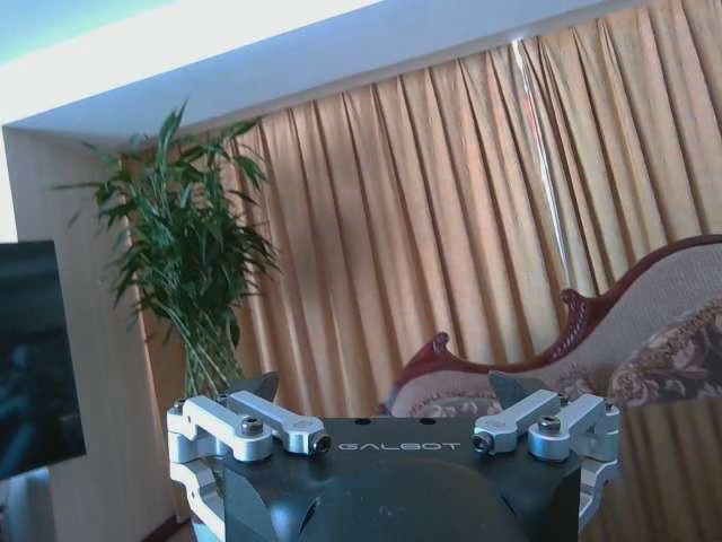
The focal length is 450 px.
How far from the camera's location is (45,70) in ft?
6.682

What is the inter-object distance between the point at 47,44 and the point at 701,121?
3.160 metres

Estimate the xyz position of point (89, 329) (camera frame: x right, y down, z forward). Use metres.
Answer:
(-1.461, 0.278, 2.357)

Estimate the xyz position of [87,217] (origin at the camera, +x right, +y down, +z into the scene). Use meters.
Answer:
(-1.567, -0.340, 2.505)

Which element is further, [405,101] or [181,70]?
[405,101]

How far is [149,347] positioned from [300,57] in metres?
1.903

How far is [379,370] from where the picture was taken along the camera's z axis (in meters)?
2.533

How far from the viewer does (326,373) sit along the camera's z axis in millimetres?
2577

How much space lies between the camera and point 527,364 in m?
1.859

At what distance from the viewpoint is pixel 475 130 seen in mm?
2474

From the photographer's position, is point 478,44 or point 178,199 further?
point 478,44

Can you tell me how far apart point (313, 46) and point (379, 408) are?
1646 mm

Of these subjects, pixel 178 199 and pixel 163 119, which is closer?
pixel 178 199

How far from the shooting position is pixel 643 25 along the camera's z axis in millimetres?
2367

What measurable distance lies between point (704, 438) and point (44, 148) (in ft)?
12.163

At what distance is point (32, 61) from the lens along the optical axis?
198.9 centimetres

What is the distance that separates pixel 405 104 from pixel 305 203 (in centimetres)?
81.6

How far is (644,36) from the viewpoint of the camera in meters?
2.363

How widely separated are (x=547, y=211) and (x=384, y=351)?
117.4 centimetres

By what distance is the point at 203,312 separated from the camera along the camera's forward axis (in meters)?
1.949

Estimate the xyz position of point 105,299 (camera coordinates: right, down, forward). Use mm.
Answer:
(-1457, 128, 2495)
